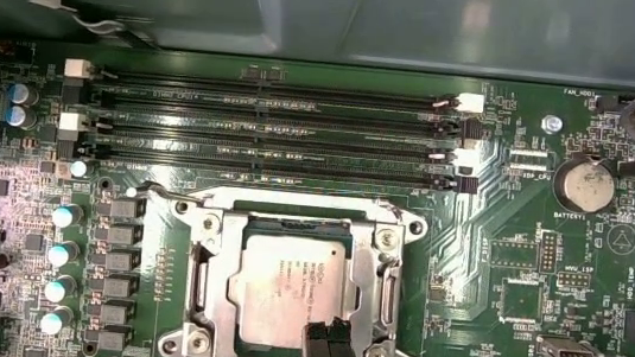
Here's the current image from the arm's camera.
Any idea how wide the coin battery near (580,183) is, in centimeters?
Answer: 2.3 centimeters
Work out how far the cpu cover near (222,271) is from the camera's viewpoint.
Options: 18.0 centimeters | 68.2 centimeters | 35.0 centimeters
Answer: 18.0 centimeters
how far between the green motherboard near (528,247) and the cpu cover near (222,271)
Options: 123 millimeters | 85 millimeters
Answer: 123 millimeters
